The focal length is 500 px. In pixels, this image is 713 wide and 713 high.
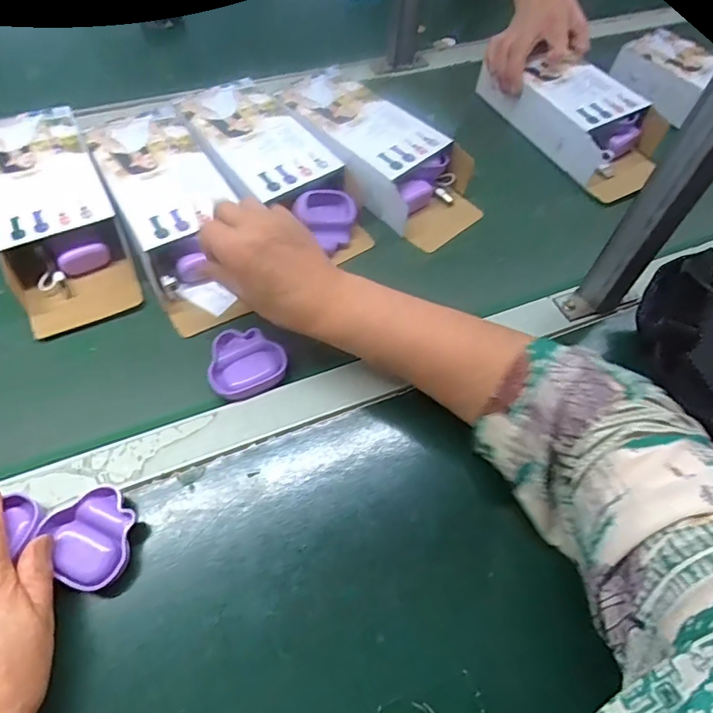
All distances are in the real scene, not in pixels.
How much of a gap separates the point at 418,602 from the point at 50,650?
0.228m

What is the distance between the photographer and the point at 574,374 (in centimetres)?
33.0

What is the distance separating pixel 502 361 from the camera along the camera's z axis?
1.130 feet

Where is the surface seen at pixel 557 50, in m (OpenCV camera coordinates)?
(0.223, -0.339, 0.562)

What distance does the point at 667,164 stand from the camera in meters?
0.356

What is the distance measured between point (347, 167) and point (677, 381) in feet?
1.152

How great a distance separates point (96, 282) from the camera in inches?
18.07

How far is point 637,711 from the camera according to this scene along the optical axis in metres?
0.204

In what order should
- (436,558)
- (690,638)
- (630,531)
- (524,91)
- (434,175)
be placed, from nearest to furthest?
(690,638) → (630,531) → (436,558) → (434,175) → (524,91)

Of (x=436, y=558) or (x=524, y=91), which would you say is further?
(x=524, y=91)

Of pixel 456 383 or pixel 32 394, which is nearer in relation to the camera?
pixel 456 383

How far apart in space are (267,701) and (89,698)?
10.7cm

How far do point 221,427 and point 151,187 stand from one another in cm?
23.7

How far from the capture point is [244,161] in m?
0.487

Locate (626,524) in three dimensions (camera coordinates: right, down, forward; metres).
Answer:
(0.140, 0.088, 0.260)

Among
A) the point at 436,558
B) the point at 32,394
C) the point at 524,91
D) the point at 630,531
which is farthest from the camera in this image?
the point at 524,91

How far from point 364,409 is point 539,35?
458mm

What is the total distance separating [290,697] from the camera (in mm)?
312

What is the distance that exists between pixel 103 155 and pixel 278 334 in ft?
0.819

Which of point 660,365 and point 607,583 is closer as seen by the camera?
point 607,583

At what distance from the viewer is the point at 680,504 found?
9.71 inches

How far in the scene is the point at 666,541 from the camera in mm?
236

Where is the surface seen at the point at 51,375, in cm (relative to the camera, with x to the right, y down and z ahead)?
(-26.5, 1.6, 43.5)
